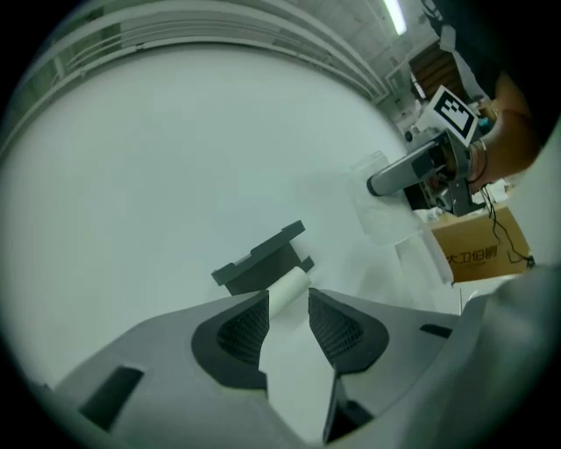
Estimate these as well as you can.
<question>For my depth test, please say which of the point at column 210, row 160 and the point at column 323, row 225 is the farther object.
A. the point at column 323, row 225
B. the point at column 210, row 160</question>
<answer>A</answer>
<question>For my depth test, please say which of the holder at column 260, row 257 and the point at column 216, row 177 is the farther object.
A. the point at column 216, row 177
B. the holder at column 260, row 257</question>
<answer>A</answer>
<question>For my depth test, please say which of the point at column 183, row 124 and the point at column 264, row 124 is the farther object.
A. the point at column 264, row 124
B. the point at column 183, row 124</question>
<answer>A</answer>
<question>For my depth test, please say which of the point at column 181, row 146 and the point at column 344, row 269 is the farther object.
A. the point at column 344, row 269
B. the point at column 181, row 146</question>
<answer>A</answer>
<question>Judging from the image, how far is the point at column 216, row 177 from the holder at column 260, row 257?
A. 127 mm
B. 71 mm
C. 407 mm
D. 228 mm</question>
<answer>D</answer>
